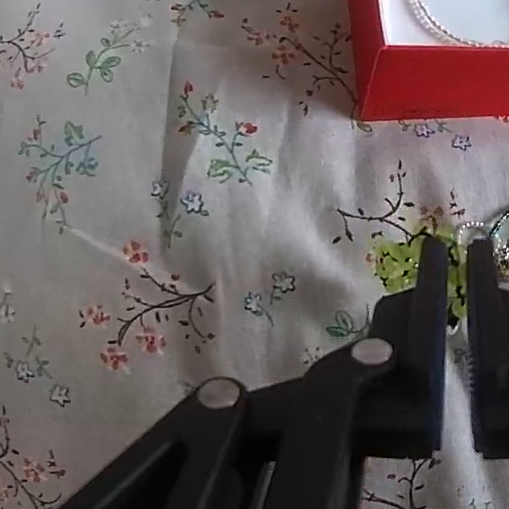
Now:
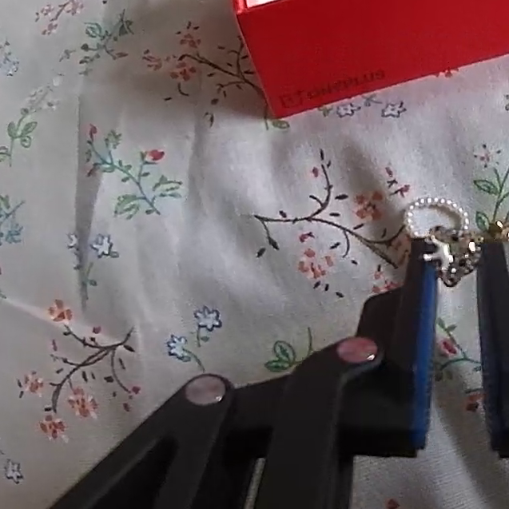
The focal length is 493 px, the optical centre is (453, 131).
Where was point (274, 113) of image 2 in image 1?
[360, 116]
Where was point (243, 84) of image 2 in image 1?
[335, 81]
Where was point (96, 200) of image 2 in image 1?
[190, 158]
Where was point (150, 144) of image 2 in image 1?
[246, 117]
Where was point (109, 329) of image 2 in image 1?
[189, 279]
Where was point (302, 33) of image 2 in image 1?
[420, 73]
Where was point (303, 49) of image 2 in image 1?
[414, 83]
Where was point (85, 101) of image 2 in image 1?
[179, 54]
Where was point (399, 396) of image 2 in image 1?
on the gripper
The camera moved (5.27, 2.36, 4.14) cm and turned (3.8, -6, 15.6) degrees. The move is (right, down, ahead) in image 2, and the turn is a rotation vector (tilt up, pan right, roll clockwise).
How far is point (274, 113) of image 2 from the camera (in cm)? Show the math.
In image 1: (360, 116)
Lens distortion: too large to triangulate
Depth ≈ 18.1 cm
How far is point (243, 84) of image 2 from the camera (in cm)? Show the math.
In image 1: (335, 81)
Lens distortion: too large to triangulate
Depth ≈ 18.9 cm
